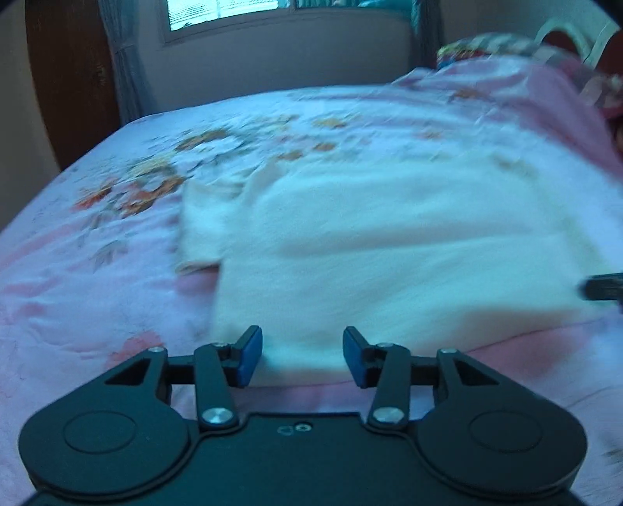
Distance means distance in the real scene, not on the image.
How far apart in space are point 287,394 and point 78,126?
245.5 centimetres

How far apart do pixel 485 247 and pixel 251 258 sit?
0.20 meters

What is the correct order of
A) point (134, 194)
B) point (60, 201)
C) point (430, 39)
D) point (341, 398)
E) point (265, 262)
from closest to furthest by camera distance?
1. point (341, 398)
2. point (265, 262)
3. point (134, 194)
4. point (60, 201)
5. point (430, 39)

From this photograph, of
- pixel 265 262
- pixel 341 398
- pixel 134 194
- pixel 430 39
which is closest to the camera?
pixel 341 398

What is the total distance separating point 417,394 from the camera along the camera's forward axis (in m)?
0.13

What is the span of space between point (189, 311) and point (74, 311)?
0.445 ft

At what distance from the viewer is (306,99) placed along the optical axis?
767 mm

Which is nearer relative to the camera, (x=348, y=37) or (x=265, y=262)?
(x=265, y=262)

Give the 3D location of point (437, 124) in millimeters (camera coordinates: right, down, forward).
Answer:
(276, -289, 505)

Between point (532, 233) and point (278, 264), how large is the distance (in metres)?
0.26

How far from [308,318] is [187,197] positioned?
20.8 cm

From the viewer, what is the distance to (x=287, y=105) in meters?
0.72

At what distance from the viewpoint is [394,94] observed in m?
0.75

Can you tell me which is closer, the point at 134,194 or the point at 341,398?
the point at 341,398

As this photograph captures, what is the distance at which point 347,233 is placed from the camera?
25.1cm

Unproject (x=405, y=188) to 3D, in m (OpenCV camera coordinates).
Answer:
(0.112, -0.083, 0.302)

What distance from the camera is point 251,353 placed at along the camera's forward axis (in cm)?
12.3

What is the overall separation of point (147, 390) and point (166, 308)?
15.6 centimetres

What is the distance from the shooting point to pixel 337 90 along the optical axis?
0.86 m

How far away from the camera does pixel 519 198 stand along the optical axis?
27.9cm

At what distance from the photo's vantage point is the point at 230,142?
0.50m

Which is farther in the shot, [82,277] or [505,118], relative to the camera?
[505,118]

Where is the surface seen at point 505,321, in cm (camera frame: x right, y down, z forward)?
(13.9, 4.0, 16.3)
